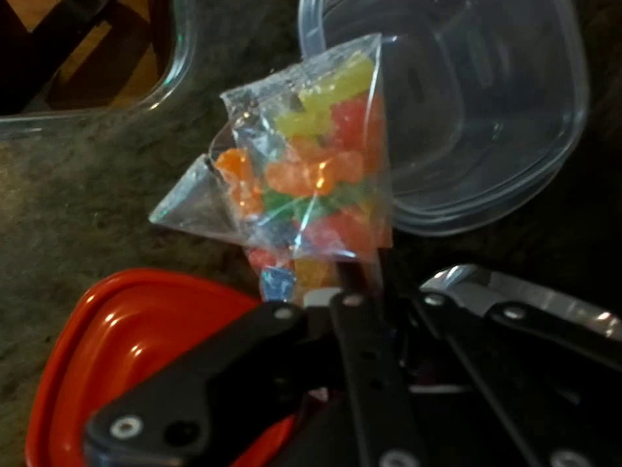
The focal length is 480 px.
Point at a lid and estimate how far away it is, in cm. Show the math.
Location: (150, 311)
Opposite edges: (27, 432), (194, 277)
Apparent span = √((194 - 27)² + (432 - 277)²) = 228 px
True span ≈ 13.0 cm
Depth = focal length × true span / apparent span = 480 × 13.0 / 228 = 27.4 cm
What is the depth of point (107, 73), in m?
1.154
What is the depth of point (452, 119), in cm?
34.4
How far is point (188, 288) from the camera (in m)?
0.301
